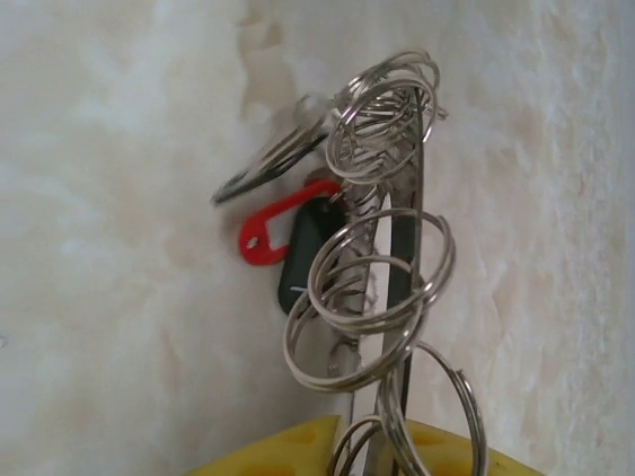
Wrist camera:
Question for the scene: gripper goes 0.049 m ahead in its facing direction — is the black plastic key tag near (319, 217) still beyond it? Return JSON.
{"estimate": true}
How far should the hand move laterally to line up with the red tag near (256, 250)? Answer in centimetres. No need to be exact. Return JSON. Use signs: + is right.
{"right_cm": -4}
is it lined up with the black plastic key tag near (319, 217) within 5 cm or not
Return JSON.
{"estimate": true}
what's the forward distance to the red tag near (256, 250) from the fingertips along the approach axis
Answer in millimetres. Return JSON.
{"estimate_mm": 82}
